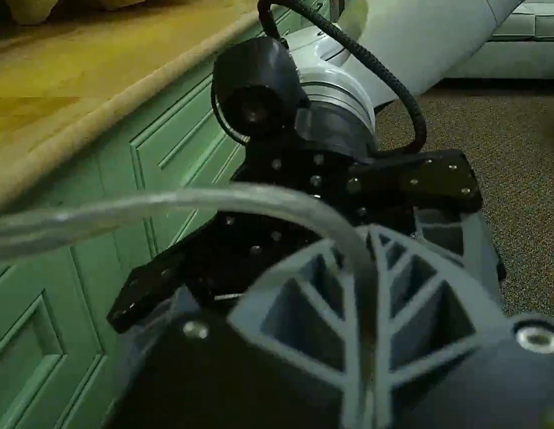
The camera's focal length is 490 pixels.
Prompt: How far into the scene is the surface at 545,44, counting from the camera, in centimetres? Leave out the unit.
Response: 236.7

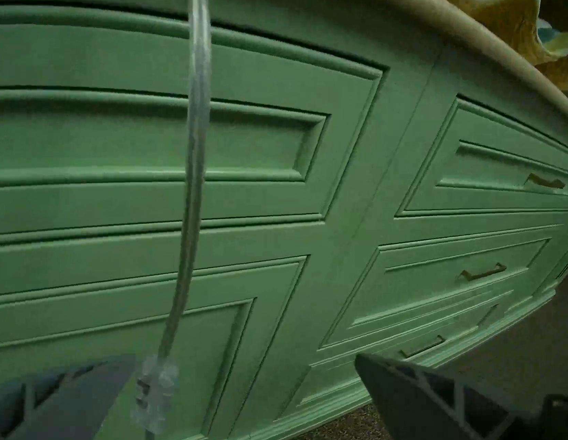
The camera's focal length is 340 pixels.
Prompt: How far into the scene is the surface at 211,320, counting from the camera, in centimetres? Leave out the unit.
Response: 33.0

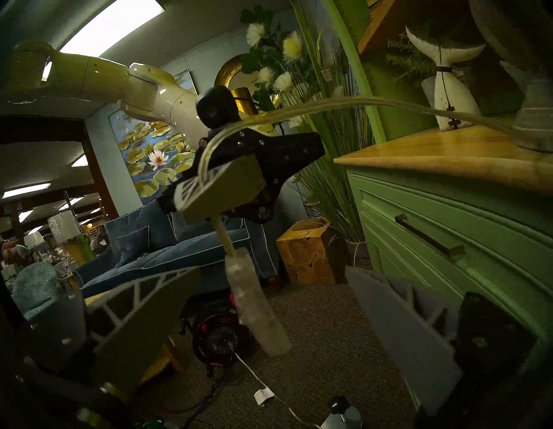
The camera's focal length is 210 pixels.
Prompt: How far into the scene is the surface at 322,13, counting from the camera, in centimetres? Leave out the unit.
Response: 112.0

